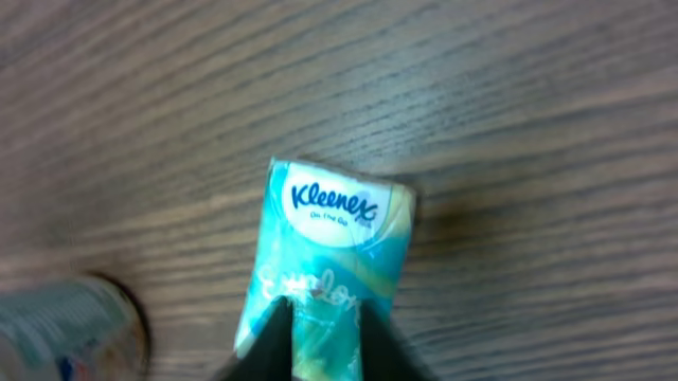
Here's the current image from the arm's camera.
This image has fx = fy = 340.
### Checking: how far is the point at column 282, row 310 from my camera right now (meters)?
Roughly 0.083 m.

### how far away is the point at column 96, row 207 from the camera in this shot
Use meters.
Roughly 0.167 m.

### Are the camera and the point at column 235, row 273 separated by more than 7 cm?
Yes.

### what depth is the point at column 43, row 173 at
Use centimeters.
Roughly 17.3 cm.

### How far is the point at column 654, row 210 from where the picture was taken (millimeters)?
Roughly 118 mm.

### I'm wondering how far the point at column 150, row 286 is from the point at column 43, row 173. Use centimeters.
Roughly 8.2 cm.

